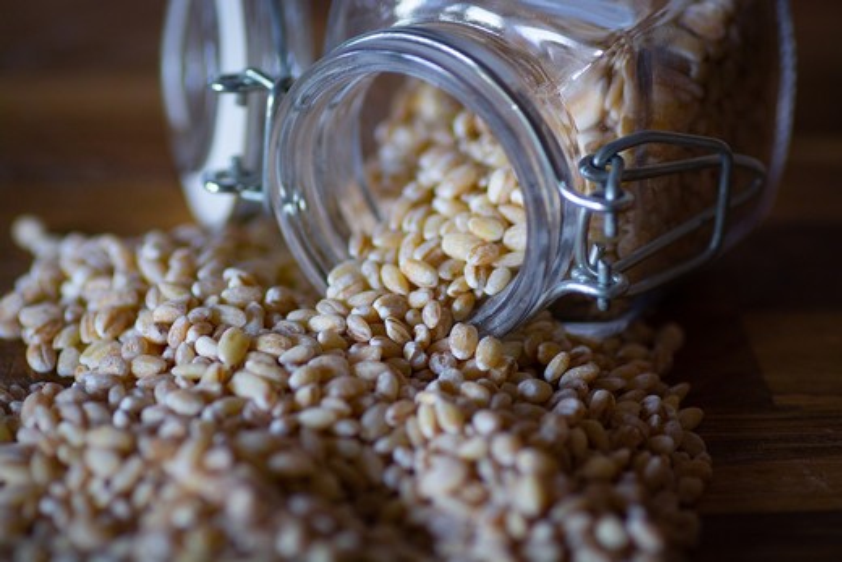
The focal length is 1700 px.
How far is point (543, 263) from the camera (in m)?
0.348
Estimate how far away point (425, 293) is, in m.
0.359
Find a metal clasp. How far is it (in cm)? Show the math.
Position in the image: (619, 200)
Edge pixels: (554, 292), (731, 151)
Apparent span = sqrt((731 - 554)**2 + (292 - 151)**2) = 226 px
True span ~ 4.6 cm
Depth = focal length * true span / apparent span = 1700 * 4.6 / 226 = 34.6 cm
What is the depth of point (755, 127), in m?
0.396
